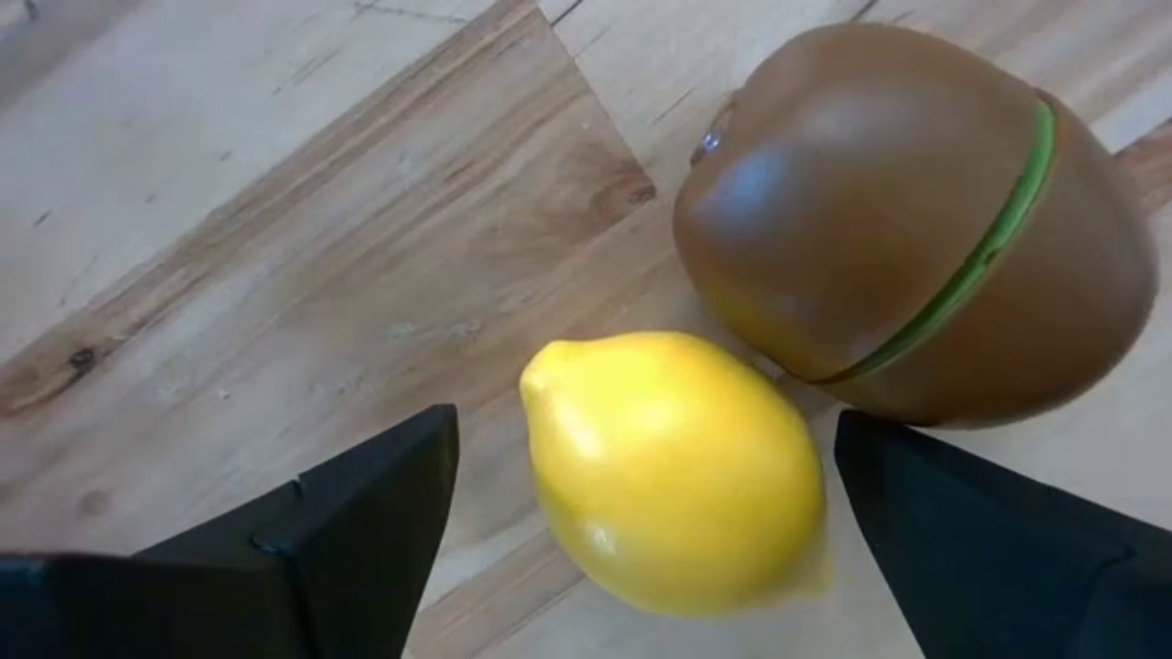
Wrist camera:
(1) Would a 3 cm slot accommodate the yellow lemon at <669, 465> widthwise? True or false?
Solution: False.
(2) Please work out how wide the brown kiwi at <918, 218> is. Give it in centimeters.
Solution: Approx. 6.3 cm.
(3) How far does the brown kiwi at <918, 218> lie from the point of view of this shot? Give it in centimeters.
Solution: Approx. 7.3 cm.
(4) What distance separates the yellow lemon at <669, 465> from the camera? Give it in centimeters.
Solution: Approx. 8.4 cm.
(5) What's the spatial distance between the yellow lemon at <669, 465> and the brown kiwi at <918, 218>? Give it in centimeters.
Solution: Approx. 4.5 cm.
